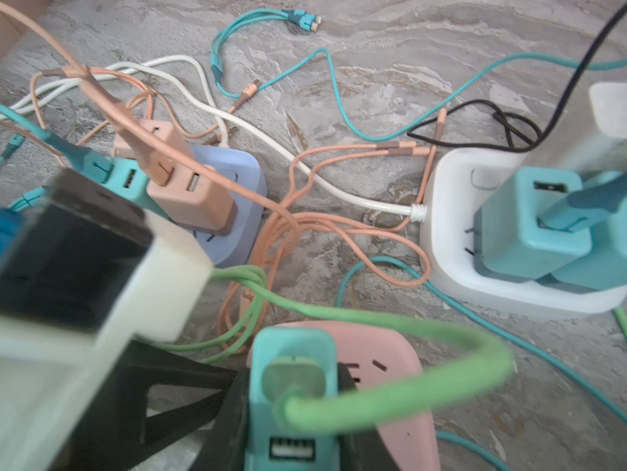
Estimate the camera's range to the spot at <535, 249>. [metres] Return JSON.
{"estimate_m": 0.124}
Give the 3D distance separating the spot at <240, 296> and the spot at <86, 338>. [metres] Return JSON.
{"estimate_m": 0.136}
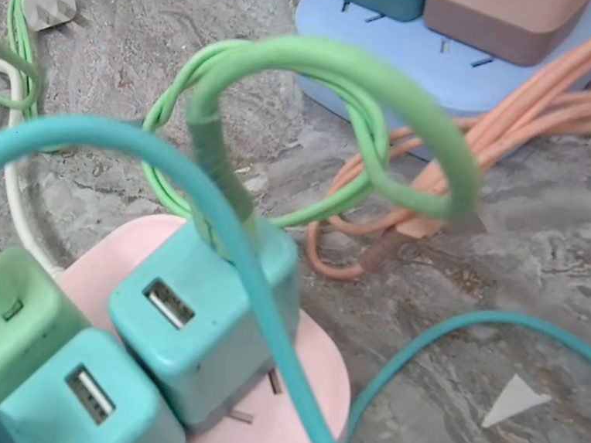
Estimate the camera's range to the spot at <313, 182>. [metres] Return JSON.
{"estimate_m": 0.222}
Give the 3D distance separating the spot at <443, 417> and the spot at <552, 425>. [metres] Return JSON.
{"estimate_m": 0.027}
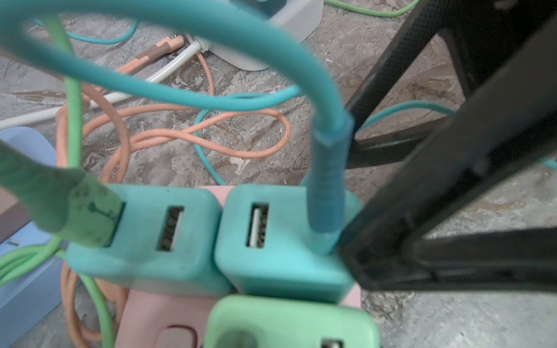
Estimate the camera's range to the spot at <436, 14>. [metres] Return JSON.
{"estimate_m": 0.094}
Give the 3D distance separating the spot at <136, 232> and the spot at <12, 338>. [metres] Return JSON.
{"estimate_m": 0.124}
